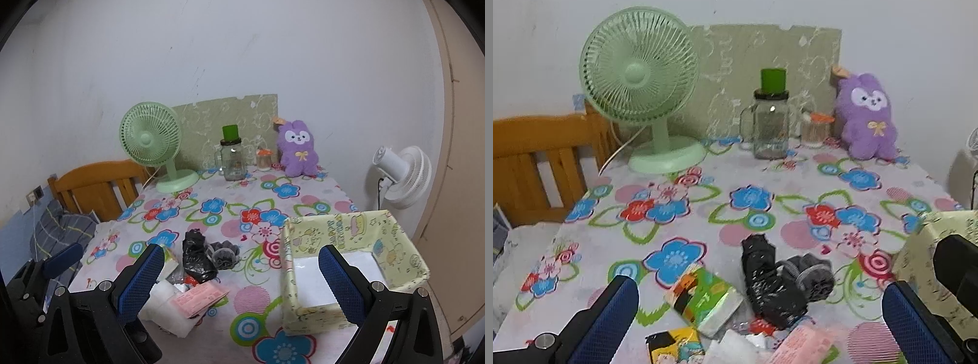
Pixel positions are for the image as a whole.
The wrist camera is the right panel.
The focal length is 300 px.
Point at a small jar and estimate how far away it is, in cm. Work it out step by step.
Position in the image: (815, 131)
Edges: (801, 126), (831, 130)
Span in the image = √((831 - 801)² + (130 - 126)²) = 30 px
Actual span ≈ 7.0 cm
Distance from the camera = focal length · actual span / span in the image = 300 · 7.0 / 30 = 70.0 cm
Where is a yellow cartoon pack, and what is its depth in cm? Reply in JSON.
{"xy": [674, 359], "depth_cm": 22.2}
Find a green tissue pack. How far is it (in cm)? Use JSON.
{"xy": [706, 299], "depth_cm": 26.3}
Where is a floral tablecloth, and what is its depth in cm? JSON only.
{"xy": [735, 224], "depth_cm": 43.6}
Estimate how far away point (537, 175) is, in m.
0.714
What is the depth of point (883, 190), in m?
0.518
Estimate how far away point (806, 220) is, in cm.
44.0
